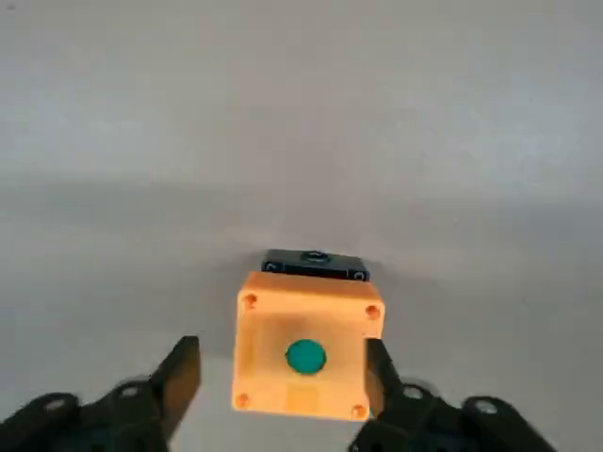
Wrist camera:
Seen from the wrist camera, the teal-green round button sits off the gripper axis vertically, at 2 cm down.
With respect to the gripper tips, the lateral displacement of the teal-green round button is 1 cm to the right.
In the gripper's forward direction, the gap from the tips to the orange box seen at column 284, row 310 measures 4 cm.
